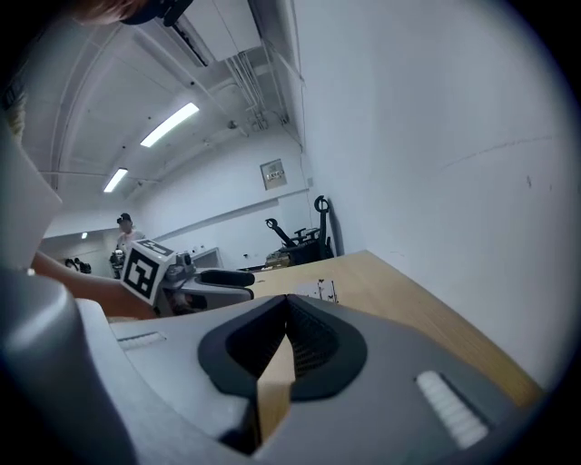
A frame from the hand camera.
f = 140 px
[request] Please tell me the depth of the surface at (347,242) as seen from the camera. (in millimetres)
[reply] Its depth is about 1073 millimetres.
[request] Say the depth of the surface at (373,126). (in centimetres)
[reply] Looks like 33.3 centimetres.
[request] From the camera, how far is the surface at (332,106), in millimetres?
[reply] Roughly 542 millimetres.
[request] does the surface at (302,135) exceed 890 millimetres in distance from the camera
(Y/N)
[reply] Y
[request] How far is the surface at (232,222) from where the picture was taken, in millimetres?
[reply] Roughly 2890 millimetres from the viewpoint.
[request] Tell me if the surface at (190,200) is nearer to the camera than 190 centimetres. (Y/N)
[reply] N
